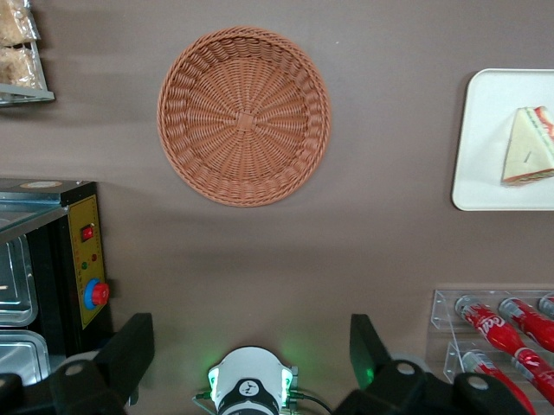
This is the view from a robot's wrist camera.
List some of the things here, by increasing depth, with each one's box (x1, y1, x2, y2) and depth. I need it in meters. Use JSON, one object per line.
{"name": "gray metal rack", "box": [0, 42, 55, 107], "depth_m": 0.535}
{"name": "black yellow electric appliance", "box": [0, 178, 113, 370], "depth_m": 0.549}
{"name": "metal container lid", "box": [0, 235, 38, 327], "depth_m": 0.579}
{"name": "metal container lid", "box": [0, 330, 50, 386], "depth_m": 0.591}
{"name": "red soda bottle", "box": [455, 296, 525, 356], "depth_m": 0.600}
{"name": "round wicker basket", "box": [158, 27, 331, 207], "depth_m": 0.602}
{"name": "white rectangular tray", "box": [452, 69, 554, 211], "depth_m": 0.618}
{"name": "red soda bottle", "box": [499, 297, 554, 352], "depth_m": 0.630}

